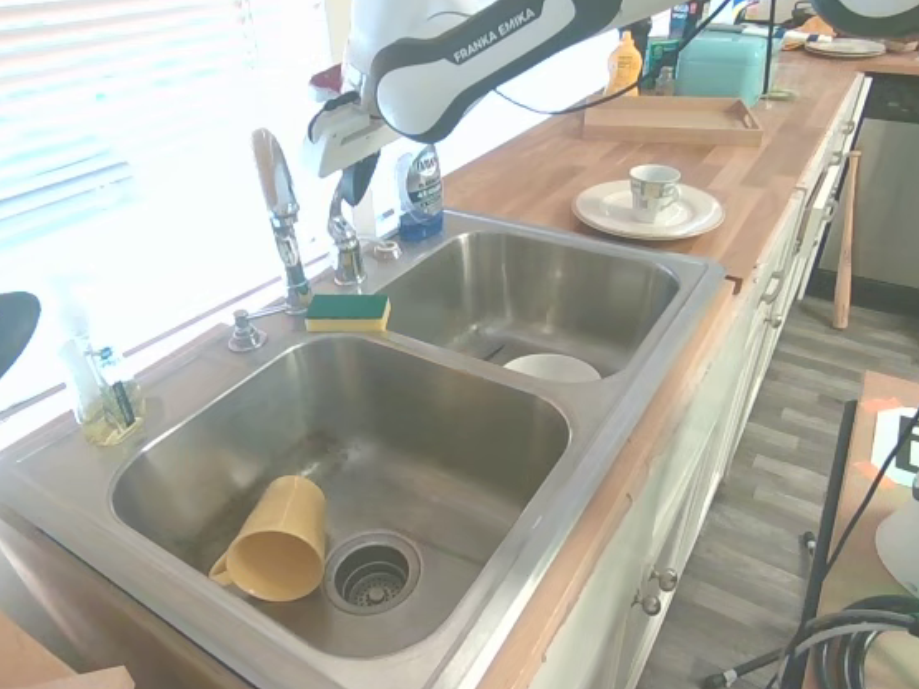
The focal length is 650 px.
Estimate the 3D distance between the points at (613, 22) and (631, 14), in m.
0.02
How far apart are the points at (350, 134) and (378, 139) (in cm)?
5.9
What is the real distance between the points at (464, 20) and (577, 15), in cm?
16.0
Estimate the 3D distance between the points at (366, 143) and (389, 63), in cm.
20.2
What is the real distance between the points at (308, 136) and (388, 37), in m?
0.14
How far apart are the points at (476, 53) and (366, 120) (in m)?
0.23
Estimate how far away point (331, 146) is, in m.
0.74
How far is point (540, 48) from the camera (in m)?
0.55
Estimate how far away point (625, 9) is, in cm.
53.4
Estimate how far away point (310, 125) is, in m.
0.72
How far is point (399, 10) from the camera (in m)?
0.65
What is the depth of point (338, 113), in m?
0.74
